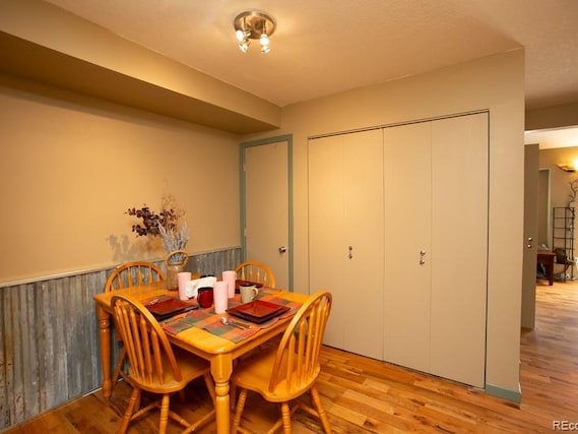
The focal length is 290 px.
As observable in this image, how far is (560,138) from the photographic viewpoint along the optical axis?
4572mm

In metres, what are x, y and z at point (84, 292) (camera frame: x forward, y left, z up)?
(2.12, 1.50, -0.55)

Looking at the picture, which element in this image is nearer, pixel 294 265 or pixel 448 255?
pixel 448 255

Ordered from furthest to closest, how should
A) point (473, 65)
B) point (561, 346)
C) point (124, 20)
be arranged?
point (561, 346), point (473, 65), point (124, 20)

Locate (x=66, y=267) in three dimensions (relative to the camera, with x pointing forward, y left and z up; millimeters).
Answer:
(2064, 1586, -363)

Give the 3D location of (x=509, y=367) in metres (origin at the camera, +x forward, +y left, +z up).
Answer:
(1.99, -1.56, -1.06)

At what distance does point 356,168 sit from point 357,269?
36.8 inches

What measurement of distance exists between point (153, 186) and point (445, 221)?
247 cm

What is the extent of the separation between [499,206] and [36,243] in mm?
3190

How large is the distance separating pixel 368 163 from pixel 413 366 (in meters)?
1.77

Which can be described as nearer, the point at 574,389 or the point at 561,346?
the point at 574,389

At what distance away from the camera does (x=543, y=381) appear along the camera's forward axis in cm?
220

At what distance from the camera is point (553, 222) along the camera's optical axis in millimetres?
5508

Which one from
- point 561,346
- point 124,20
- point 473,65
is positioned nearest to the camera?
point 124,20

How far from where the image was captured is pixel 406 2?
1509 millimetres

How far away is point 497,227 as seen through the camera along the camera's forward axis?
201cm

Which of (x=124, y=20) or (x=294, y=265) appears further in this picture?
(x=294, y=265)

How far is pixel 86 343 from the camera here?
2.13 meters

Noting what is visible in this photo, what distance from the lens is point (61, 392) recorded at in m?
2.00

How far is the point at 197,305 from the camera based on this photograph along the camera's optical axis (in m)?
1.79

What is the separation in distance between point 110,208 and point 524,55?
10.6ft

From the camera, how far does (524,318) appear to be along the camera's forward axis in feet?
10.5

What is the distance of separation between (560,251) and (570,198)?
1.02m
